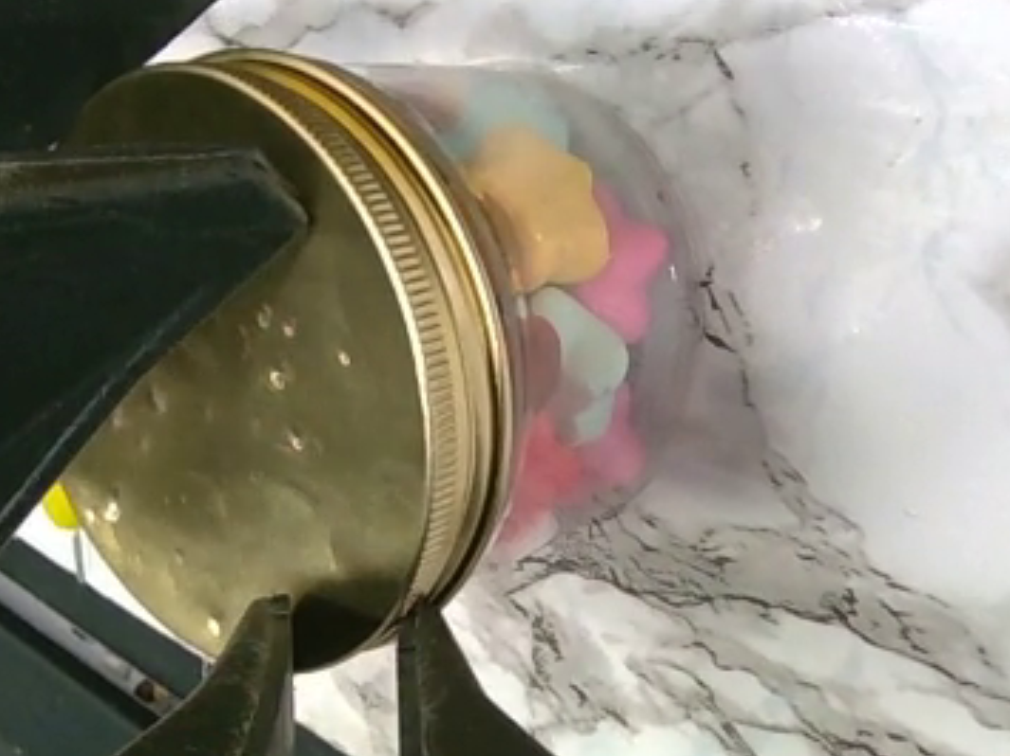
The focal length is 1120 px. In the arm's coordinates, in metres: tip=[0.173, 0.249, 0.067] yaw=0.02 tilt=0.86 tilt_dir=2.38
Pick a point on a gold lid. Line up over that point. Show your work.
Gold lid: at (317, 444)
Spot straight below the gripper: (586, 516)
Error right in the picture ≈ -0.001 m
Error up in the picture ≈ 0.027 m
Picture right, in the arm's axes = (cos(yaw), sin(yaw)) = (cos(0.02), sin(0.02)) = (1.000, 0.020)
Picture up, in the arm's axes = (-sin(yaw), cos(yaw)) = (-0.020, 1.000)
Move = error right × picture right + error up × picture up = -0.001 × (1.000, 0.020) + 0.027 × (-0.020, 1.000) = (-0.002, 0.027) m
New position = tip + move = (0.173, 0.249) + (-0.002, 0.027) = (0.171, 0.276) m
Distance to move = √((-0.002)² + 0.027²) = 0.027 m
Lined up already (within 0.02 m)? 0.027 ≥ 0.02, so no
